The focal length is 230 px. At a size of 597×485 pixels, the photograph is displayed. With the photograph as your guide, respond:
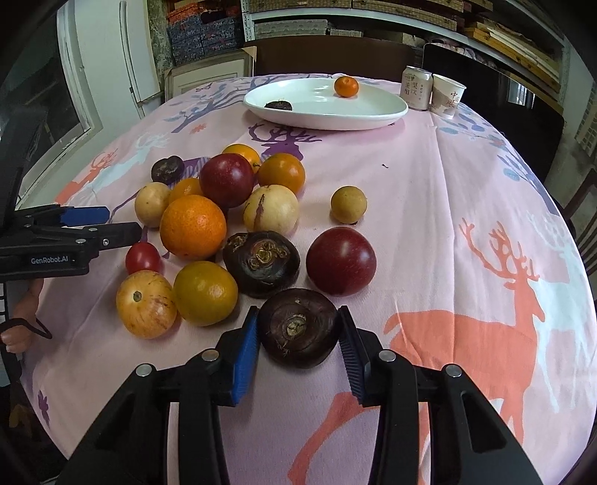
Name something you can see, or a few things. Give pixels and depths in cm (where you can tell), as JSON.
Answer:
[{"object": "dark water chestnut", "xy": [299, 327]}, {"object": "pink deer-print tabletop", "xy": [466, 194], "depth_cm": 18.8}, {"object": "white oval plate", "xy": [325, 112]}]

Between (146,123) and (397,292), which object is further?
(146,123)

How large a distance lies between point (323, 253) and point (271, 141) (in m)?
0.197

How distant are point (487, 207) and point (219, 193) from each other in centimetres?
25.1

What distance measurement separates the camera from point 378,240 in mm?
160

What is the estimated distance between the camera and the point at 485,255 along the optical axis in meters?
0.146

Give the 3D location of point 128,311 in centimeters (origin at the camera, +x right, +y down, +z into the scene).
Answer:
(-10.0, 3.3, 10.3)

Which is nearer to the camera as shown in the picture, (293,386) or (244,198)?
(293,386)

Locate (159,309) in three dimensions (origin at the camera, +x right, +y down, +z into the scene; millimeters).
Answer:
(-79, 31, 110)

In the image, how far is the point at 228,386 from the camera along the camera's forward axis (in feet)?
0.204

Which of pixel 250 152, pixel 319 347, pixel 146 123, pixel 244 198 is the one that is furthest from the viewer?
pixel 146 123

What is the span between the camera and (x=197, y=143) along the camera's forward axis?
0.271 meters

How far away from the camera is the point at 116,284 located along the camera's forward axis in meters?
0.145

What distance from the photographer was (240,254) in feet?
0.431

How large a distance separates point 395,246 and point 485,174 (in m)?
0.197

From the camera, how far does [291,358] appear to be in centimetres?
9.9

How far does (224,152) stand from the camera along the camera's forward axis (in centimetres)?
19.3

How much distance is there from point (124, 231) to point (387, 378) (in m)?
0.188
